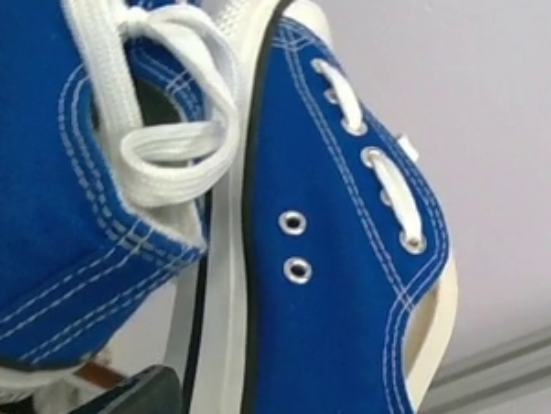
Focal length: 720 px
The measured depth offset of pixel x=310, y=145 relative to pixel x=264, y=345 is 1.5 inches.
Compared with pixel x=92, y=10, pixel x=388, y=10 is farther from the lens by 9.5 inches.
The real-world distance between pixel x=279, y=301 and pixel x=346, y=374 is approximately 1.1 inches.
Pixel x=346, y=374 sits 7.5 inches from the camera.
